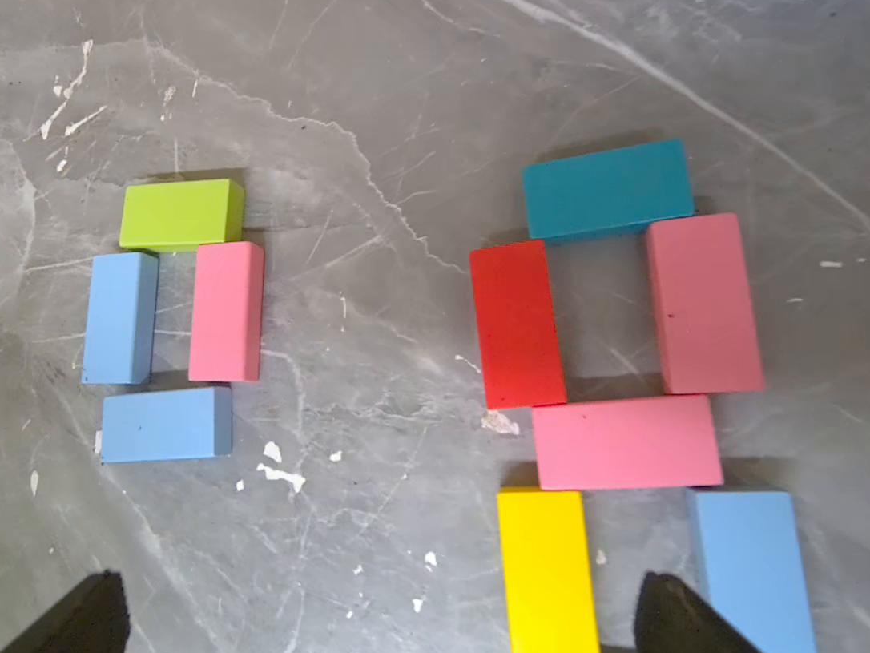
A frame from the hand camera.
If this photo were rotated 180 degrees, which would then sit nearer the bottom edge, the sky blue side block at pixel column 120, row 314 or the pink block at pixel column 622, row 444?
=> the sky blue side block
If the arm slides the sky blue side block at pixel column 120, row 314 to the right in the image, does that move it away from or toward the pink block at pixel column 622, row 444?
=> toward
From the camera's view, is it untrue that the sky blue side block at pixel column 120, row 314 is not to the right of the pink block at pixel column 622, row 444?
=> no
